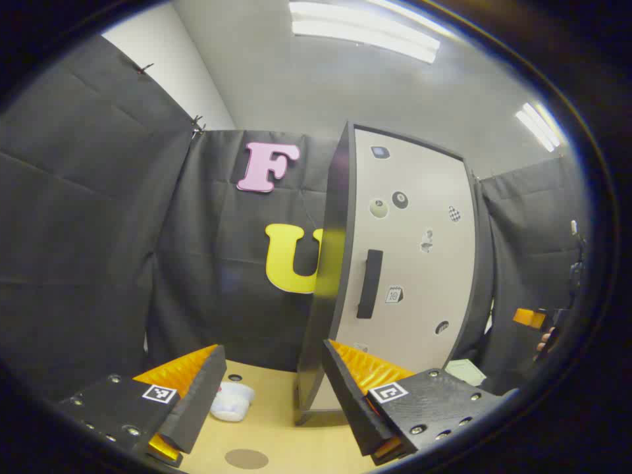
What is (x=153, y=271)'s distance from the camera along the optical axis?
30.69 inches

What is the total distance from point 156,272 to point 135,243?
0.21 meters

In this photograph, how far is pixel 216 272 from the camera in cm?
85.9

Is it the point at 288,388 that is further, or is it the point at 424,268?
the point at 288,388

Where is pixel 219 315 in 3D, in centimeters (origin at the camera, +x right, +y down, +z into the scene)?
(-43.1, 41.9, 83.4)

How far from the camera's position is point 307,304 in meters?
0.88

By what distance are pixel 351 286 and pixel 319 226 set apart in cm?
59.8

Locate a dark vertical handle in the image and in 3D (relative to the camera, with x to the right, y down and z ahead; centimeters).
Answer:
(370, 284), at (10.7, 10.0, 38.6)

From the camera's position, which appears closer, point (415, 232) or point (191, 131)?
point (415, 232)

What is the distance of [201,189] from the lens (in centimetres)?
91.5

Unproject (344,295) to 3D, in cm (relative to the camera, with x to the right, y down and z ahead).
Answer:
(5.7, 12.2, 37.9)

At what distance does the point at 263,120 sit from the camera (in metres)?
1.70

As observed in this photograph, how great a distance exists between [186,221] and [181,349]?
767 mm

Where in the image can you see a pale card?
[465,372]

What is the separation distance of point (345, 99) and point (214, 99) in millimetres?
1076

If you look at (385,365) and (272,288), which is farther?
(272,288)

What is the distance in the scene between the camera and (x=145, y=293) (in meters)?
0.71

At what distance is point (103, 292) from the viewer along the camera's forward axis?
18.39 inches

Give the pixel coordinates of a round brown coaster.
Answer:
(247, 458)

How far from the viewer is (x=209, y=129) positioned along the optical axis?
1.18m
